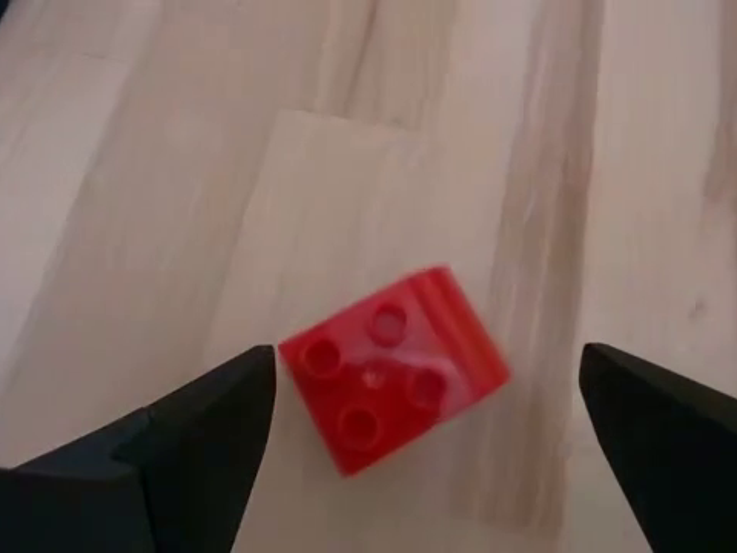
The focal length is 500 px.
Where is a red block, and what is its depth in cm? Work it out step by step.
Pixel: (395, 363)
Endpoints: (310, 411), (479, 323)
Apparent size = sqrt((479 - 310)**2 + (411 - 323)**2) = 191 px
True size ~ 4.3 cm
Distance = focal length * true size / apparent size = 500 * 4.3 / 191 = 11.3 cm
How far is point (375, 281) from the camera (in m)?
0.127
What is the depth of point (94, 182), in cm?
13.3
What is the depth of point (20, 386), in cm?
11.7
